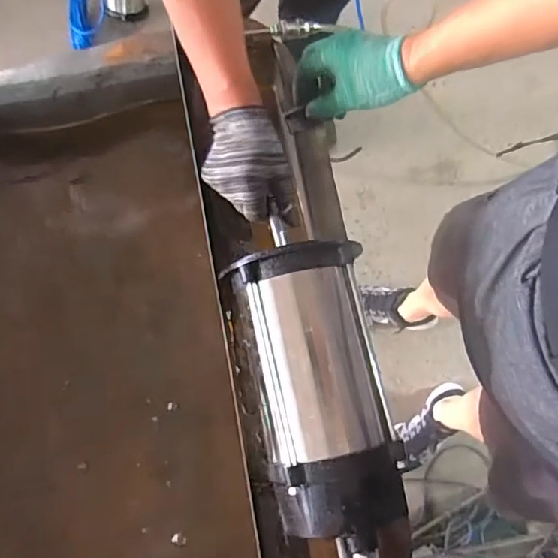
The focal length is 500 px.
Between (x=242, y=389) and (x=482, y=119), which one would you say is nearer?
(x=242, y=389)

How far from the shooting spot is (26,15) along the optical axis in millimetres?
1558

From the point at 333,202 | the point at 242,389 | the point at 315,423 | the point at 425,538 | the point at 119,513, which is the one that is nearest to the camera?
the point at 315,423

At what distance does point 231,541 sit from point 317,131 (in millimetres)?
557

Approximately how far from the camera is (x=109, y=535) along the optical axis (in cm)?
66.5

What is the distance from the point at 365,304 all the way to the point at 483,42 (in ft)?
2.823

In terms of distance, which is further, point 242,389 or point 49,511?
point 49,511

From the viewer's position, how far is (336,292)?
454mm

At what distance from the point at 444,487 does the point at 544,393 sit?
989 millimetres

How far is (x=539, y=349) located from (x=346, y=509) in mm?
198

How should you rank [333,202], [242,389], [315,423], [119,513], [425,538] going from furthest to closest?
[425,538] > [119,513] > [333,202] > [242,389] > [315,423]

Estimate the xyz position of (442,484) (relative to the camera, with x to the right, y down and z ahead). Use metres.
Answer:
(0.409, 0.515, 1.255)

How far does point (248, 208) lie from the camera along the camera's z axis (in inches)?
20.71

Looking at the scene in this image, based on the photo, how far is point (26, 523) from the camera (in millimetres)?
648

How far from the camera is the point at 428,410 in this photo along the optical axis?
1.195 m

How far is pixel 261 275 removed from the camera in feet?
1.482

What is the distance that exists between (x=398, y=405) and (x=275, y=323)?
0.903 metres

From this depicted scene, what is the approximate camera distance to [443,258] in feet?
2.301

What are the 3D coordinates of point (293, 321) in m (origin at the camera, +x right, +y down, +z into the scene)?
(0.013, 0.038, 0.441)

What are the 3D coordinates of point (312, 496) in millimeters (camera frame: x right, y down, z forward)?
(28, 180, 413)

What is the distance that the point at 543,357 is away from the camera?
0.383m

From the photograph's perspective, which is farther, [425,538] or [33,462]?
[425,538]

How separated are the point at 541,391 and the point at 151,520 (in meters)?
0.540
